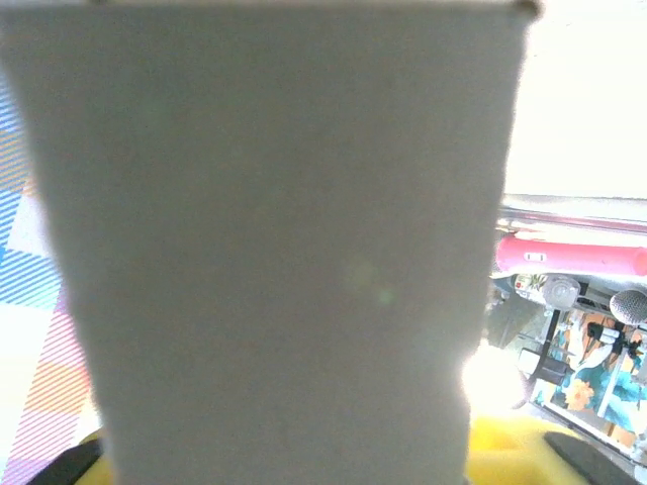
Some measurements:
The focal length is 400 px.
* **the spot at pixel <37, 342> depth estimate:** 65 cm
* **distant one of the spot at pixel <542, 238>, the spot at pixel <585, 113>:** The spot at pixel <542, 238>
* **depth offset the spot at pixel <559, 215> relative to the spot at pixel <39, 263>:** -35 cm
